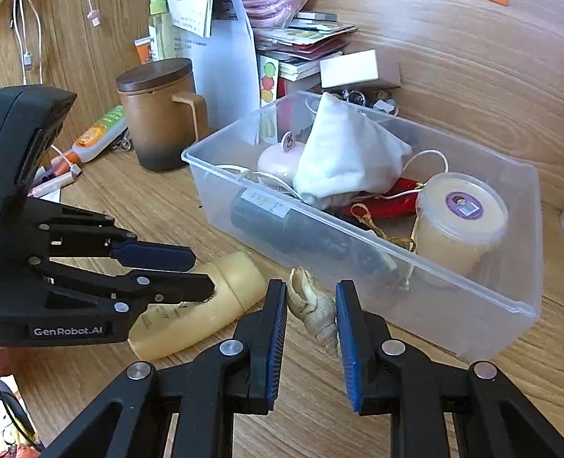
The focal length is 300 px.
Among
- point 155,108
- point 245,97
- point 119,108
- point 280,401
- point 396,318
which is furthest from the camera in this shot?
point 119,108

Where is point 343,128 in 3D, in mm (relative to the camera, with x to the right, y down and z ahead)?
(44, -73, 207)

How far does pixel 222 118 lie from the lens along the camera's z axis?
385mm

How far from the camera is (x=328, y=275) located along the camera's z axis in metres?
0.201

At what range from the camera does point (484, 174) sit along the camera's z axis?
225 mm

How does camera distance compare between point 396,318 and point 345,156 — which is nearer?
point 396,318

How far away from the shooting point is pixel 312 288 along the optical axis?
12.1 cm

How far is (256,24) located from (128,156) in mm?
237

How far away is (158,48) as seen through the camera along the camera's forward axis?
0.324 meters

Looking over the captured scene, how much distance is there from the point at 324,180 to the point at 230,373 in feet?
0.576

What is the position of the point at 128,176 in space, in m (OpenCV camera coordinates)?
(-0.190, -0.063, 0.335)

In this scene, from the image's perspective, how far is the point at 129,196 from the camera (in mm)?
308

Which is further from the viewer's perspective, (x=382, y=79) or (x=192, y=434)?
(x=382, y=79)

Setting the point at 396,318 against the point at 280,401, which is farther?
the point at 396,318

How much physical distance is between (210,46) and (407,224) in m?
0.311

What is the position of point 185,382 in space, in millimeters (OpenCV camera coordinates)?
(-24, 38, 66)

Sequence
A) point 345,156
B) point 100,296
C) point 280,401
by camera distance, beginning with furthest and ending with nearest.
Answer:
point 345,156 > point 280,401 > point 100,296

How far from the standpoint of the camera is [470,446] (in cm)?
4.8

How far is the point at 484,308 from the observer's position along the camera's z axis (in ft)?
0.405

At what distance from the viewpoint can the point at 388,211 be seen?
0.233 meters

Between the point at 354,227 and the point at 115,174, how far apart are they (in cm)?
31.7

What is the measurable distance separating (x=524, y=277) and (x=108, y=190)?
0.403 metres

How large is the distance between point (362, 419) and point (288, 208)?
13.5 centimetres
